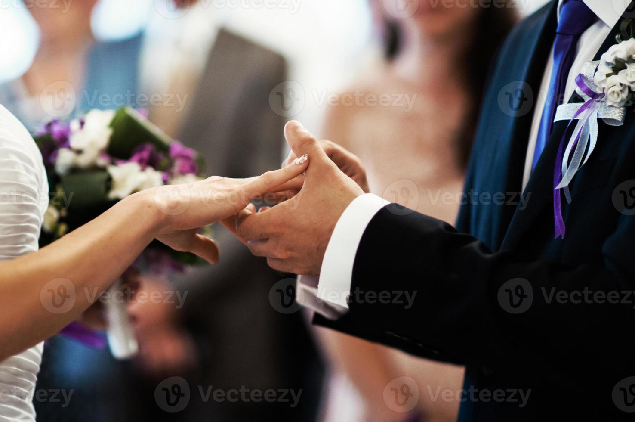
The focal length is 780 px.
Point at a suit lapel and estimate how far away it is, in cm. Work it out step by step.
Pixel: (545, 173)
Edges: (510, 248), (634, 2)
Size in the image = sqrt((634 - 510)**2 + (248 - 2)**2) = 275 px
Real size ~ 29.7 cm
Depth = focal length * real size / size in the image = 780 * 29.7 / 275 = 84.2 cm
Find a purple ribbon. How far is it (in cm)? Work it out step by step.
Pixel: (561, 152)
Edges: (554, 237), (582, 76)
Size in the image = sqrt((582 - 554)**2 + (237 - 76)**2) = 163 px
Real size ~ 17.1 cm
Depth = focal length * real size / size in the image = 780 * 17.1 / 163 = 81.8 cm
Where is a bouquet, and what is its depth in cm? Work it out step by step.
Pixel: (108, 179)
Edges: (106, 110), (121, 356)
Size in the image = sqrt((121 - 106)**2 + (356 - 110)**2) = 246 px
Real size ~ 36.1 cm
Depth = focal length * real size / size in the image = 780 * 36.1 / 246 = 114.5 cm
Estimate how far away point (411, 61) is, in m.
1.466
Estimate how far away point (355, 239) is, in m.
0.820
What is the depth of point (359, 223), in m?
0.825
